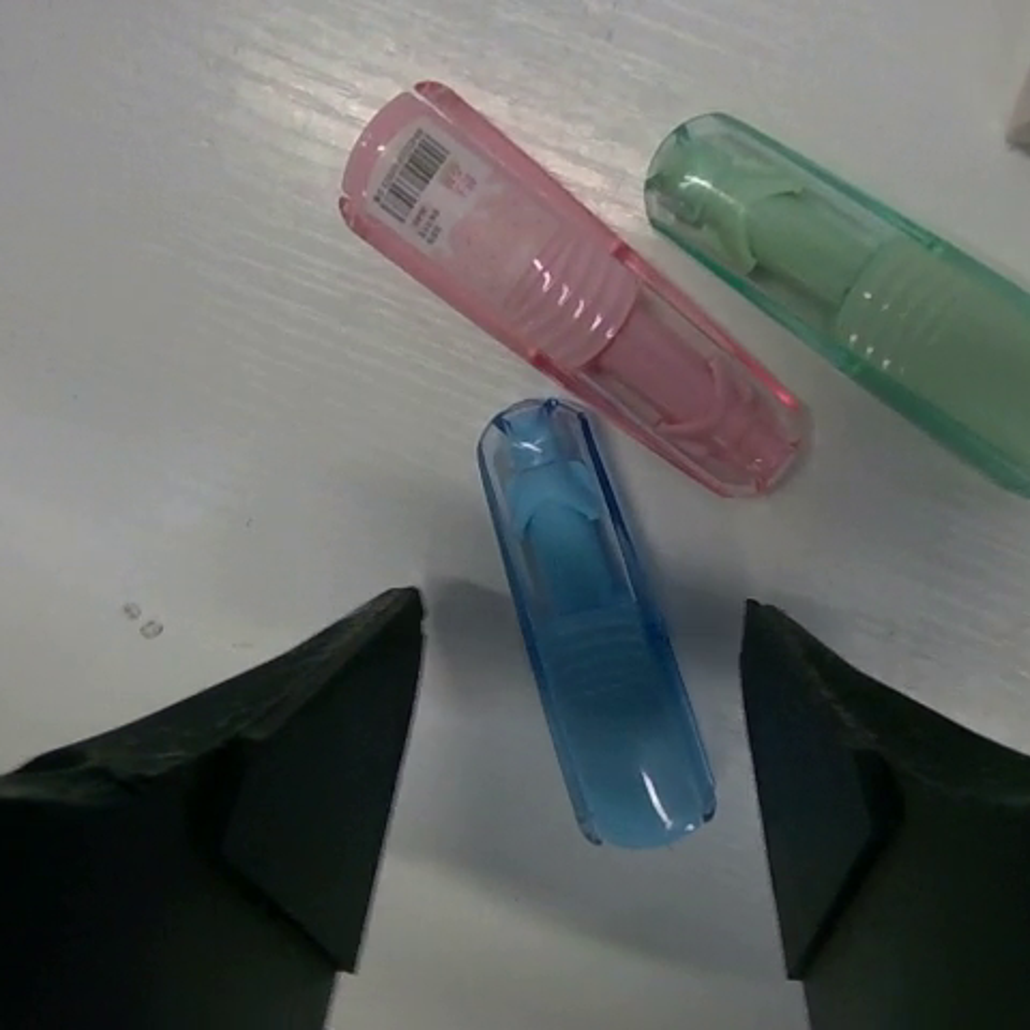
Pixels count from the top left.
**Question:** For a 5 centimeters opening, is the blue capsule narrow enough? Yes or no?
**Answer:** yes

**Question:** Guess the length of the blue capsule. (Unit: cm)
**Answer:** 8.5

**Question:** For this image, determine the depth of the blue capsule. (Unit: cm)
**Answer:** 14.6

